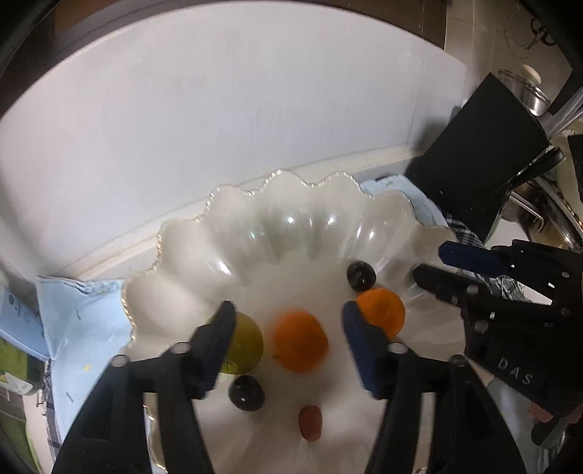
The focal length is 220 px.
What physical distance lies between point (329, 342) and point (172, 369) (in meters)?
0.140

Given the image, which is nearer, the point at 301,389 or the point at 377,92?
the point at 301,389

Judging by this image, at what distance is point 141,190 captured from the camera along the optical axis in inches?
6.70

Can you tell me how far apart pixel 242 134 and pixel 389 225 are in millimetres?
165

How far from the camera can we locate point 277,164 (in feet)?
0.759

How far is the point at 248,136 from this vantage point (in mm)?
191

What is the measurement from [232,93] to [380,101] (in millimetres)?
188

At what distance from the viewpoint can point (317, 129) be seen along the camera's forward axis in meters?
0.220

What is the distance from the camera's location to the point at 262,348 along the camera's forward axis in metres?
0.149

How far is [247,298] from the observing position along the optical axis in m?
0.201

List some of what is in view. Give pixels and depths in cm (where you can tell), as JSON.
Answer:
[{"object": "small reddish fruit", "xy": [310, 423], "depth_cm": 12.2}, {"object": "black knife block", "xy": [481, 164]}, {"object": "white scalloped bowl", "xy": [292, 219], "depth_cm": 22.2}, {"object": "orange", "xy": [301, 341]}, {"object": "light blue cloth", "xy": [80, 310]}, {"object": "green fruit", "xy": [246, 345], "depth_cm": 13.8}]

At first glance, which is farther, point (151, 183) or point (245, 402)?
point (151, 183)

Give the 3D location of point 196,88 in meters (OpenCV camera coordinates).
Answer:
(-0.073, -0.126, 0.134)

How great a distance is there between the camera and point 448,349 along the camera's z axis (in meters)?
0.133

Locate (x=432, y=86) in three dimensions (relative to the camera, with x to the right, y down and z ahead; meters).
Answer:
(0.227, -0.256, 0.229)

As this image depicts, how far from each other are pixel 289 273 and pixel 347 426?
14.9 centimetres

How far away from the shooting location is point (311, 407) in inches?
5.13

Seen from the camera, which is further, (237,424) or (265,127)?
(265,127)
